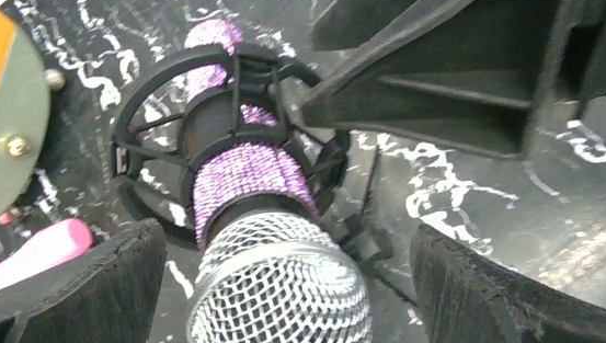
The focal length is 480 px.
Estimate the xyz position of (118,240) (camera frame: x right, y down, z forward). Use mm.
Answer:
(-46, 17, 118)

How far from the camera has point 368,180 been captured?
1.434ft

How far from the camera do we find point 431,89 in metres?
0.158

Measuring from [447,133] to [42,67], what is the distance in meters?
0.447

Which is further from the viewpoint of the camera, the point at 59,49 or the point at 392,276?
the point at 59,49

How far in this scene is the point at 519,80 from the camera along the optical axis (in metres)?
0.151

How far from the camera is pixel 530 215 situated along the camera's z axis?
0.403 metres

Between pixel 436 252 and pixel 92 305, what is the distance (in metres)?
0.081

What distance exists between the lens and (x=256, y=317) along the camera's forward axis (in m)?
0.125

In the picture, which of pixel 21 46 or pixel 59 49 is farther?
pixel 59 49

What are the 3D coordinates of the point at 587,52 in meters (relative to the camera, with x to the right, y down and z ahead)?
(0.086, -0.036, 0.143)

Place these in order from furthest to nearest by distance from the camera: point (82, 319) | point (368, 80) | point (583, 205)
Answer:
point (583, 205) > point (368, 80) > point (82, 319)

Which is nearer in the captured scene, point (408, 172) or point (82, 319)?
point (82, 319)

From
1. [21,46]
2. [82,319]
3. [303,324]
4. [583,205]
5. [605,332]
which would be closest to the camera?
[605,332]

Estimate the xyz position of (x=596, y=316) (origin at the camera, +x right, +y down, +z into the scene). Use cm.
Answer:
(4.7, 2.3, 7.6)

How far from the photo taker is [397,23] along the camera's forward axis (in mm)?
150

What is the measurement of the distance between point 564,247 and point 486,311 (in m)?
0.356

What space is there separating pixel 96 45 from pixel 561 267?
513mm

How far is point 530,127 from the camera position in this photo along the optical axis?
0.154m

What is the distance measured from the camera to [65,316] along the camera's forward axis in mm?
83

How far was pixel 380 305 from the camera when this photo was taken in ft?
1.380

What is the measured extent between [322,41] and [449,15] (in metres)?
0.079

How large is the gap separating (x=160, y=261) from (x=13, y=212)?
0.452 meters
